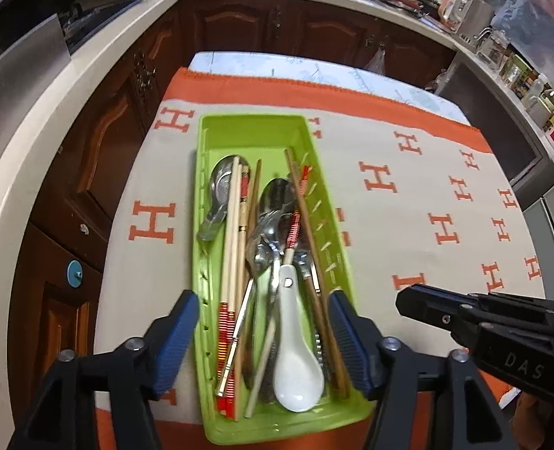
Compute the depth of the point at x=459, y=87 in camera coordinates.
72.5 centimetres, roughly.
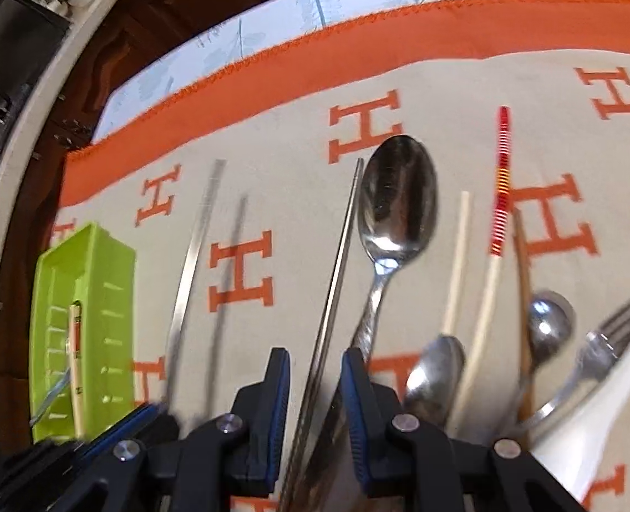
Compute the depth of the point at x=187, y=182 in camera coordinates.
24.5 centimetres, roughly.
